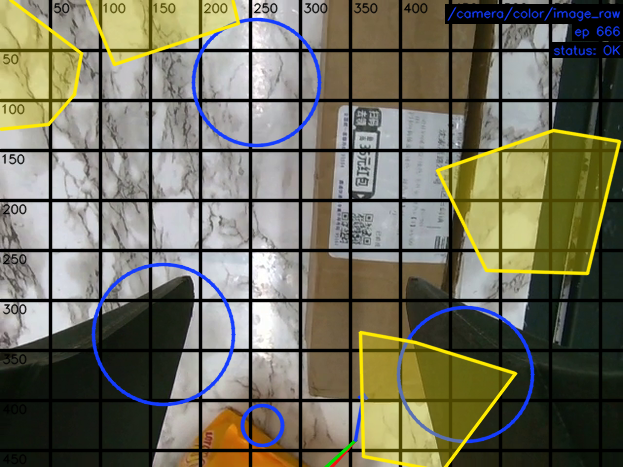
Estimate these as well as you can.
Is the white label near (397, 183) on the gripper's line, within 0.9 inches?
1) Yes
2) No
2
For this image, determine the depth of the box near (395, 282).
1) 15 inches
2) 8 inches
2
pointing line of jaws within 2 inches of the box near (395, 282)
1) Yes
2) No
2
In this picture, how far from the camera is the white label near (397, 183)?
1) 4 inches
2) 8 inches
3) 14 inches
2
